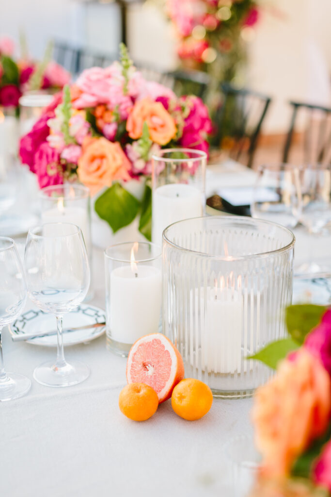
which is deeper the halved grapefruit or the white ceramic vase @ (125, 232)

The white ceramic vase

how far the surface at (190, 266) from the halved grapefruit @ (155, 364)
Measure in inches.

5.3 inches

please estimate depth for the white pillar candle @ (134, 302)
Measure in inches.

47.8 inches

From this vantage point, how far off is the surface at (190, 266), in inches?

43.1 inches

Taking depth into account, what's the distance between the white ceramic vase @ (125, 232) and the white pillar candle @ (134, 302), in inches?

15.1 inches

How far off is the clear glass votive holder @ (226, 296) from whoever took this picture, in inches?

42.7 inches

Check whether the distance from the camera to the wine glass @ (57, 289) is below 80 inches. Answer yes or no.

Yes

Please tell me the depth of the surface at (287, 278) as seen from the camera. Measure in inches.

43.5 inches

